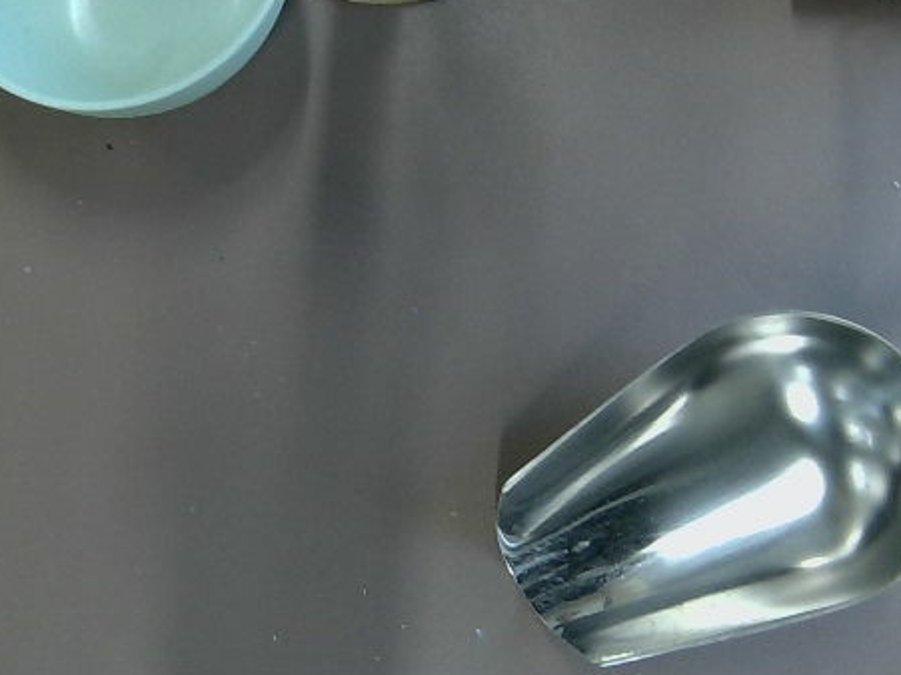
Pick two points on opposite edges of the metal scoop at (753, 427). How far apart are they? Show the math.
True span ≈ 9.8 cm
Edge pixels: (724, 326), (807, 616)
Span in the image = √((807 − 724)² + (616 − 326)²) = 302 px
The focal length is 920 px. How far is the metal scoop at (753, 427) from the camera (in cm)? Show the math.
Distance from the camera = focal length × true span / span in the image = 920 × 9.8 / 302 = 29.9 cm
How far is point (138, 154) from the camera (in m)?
0.369
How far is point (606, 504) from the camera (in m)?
0.316
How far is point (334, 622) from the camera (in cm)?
34.2
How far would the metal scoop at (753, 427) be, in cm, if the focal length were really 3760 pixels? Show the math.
Distance from the camera = focal length × true span / span in the image = 3760 × 9.8 / 302 = 122.0 cm
